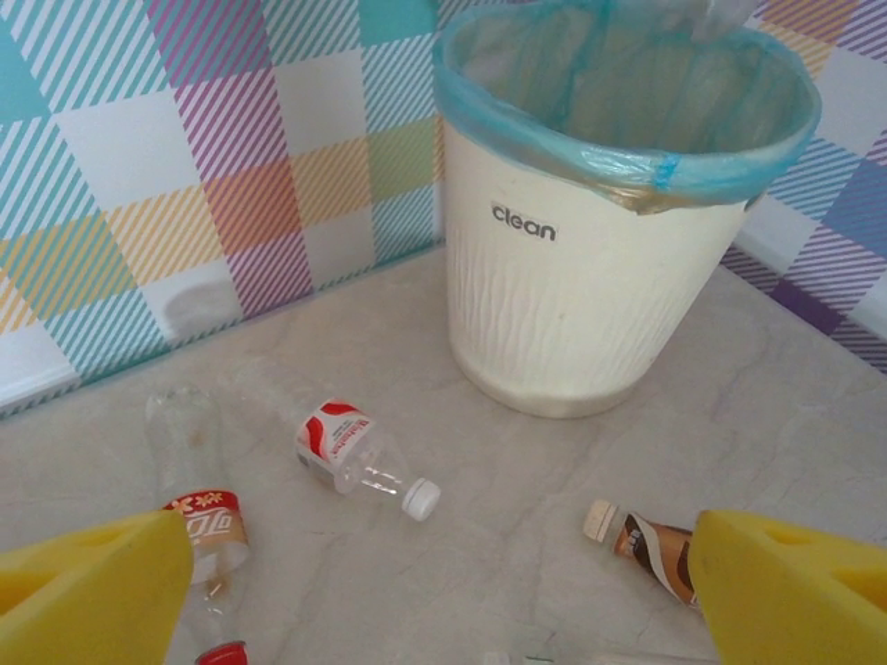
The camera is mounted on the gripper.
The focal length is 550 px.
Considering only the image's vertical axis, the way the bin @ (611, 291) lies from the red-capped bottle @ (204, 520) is up.
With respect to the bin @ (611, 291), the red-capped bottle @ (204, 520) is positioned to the left in the frame.
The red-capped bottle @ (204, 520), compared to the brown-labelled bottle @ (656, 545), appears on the left side in the image.
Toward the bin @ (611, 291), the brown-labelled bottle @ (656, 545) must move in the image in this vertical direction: up.
